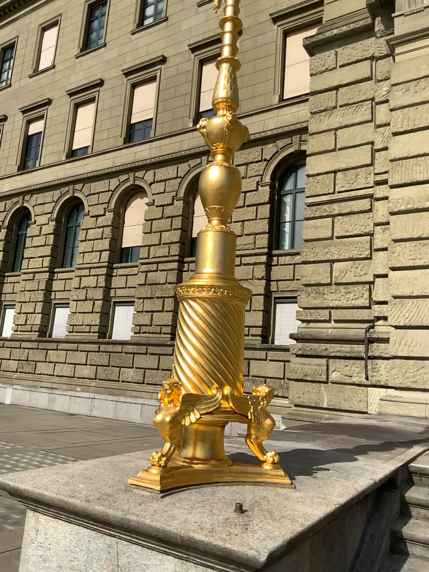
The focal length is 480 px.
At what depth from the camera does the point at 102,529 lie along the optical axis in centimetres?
195

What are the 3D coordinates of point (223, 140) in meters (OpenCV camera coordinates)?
(0.06, -0.80, 2.75)

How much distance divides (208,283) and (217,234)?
295mm

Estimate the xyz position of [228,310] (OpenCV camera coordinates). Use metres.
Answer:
(0.08, 0.16, 2.50)

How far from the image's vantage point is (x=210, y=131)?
9.07 ft

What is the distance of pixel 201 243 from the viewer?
2639 millimetres

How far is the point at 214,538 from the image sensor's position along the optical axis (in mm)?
1617

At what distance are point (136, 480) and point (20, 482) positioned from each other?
1.84 ft

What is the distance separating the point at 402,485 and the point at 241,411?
170 cm

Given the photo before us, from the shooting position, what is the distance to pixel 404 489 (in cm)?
333

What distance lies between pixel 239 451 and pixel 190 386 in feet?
1.61

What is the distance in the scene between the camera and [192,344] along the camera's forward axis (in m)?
2.41

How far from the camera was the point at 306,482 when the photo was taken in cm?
242

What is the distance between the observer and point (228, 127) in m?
2.75

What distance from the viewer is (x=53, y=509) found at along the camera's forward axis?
2.07 metres

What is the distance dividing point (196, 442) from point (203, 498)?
362 millimetres

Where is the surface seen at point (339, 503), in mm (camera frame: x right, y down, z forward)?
(563, 997, 2125)

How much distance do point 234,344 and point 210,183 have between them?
36.0 inches
